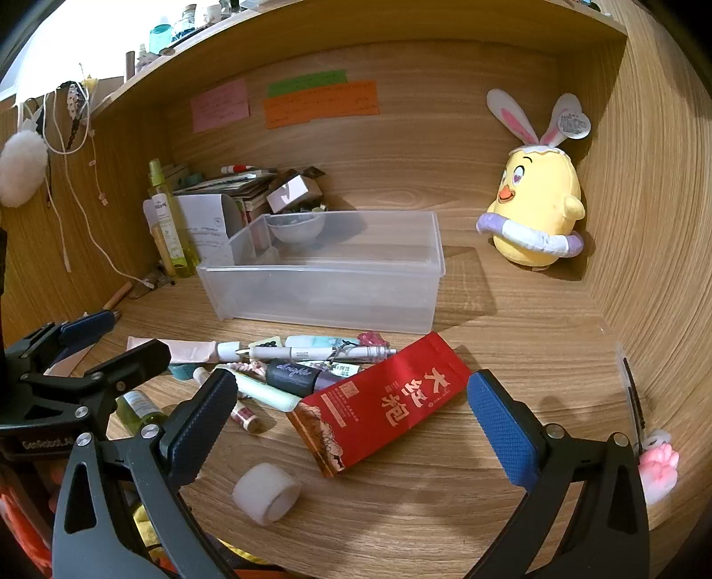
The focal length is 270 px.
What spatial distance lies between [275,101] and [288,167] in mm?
135

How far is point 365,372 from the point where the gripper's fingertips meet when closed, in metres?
0.069

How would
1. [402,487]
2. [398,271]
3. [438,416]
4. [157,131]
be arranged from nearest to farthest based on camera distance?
[402,487] < [438,416] < [398,271] < [157,131]

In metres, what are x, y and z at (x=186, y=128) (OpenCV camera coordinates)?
(-0.360, -0.364, 0.439)

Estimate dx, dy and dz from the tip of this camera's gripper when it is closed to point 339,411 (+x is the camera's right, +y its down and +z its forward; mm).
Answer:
(-9, 39, 39)

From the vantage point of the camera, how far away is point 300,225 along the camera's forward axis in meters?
0.394

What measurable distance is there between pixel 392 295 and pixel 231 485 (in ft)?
0.686

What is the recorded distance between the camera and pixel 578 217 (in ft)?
0.723

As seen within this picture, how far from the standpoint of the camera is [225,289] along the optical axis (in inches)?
11.28

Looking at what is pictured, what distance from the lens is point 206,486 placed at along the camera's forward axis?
14.9 centimetres

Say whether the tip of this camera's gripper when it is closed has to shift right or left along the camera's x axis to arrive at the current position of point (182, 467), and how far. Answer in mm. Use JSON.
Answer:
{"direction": "left", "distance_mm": 51}

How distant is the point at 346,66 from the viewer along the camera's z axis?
0.338 metres

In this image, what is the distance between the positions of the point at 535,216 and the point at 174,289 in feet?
1.819

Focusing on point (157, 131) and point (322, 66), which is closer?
point (322, 66)

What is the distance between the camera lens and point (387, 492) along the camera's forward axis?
146 millimetres

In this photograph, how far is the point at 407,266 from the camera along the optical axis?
38.0 cm

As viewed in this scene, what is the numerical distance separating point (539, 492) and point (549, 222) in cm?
33.1

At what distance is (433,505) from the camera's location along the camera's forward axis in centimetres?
13.3

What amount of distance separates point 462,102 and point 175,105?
58.0 centimetres

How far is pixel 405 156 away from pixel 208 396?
1.476 ft

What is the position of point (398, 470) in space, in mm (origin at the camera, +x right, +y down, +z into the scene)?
(33, 119, 159)

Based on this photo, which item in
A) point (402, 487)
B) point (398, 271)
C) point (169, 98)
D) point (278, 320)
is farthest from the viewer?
point (169, 98)

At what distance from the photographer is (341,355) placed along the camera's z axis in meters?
0.234

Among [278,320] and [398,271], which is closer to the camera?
[398,271]

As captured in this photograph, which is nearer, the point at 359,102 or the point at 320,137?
the point at 359,102

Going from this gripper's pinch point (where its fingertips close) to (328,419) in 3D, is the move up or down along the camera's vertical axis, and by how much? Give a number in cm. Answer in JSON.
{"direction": "down", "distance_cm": 4.3}

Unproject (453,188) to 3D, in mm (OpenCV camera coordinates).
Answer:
(176, -185, 426)
